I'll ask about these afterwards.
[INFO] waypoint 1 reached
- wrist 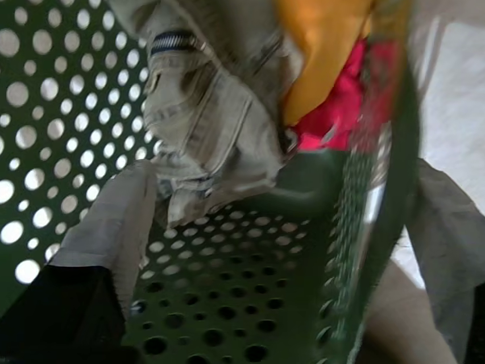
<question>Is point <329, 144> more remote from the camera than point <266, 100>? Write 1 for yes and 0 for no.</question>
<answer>1</answer>
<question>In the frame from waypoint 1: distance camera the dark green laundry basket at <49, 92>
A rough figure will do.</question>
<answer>approx. 34 centimetres</answer>
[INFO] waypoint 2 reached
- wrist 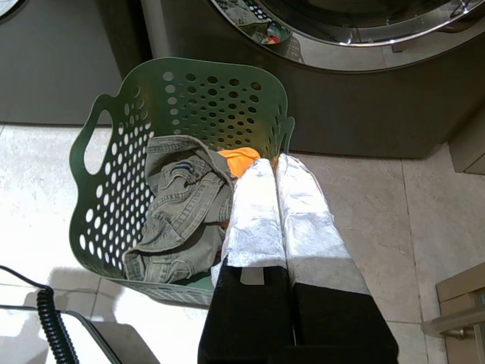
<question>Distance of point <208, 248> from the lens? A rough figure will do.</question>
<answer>approx. 71 centimetres</answer>
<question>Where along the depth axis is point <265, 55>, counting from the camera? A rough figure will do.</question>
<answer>approx. 62 centimetres</answer>
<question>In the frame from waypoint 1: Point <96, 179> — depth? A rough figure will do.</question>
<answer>approx. 41 centimetres</answer>
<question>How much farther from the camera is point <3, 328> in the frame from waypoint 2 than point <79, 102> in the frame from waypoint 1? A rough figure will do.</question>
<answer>11 centimetres</answer>
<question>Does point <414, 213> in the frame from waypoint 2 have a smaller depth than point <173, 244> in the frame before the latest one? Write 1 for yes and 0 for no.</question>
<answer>0</answer>
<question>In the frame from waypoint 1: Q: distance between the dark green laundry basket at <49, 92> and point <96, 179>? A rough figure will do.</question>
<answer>approx. 11 centimetres</answer>
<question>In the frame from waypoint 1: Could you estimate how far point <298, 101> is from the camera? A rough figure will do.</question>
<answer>approx. 35 centimetres</answer>
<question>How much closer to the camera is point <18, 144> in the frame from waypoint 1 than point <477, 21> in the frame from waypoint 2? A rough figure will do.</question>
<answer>20 centimetres</answer>
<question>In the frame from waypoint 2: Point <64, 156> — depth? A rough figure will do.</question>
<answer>approx. 88 centimetres</answer>
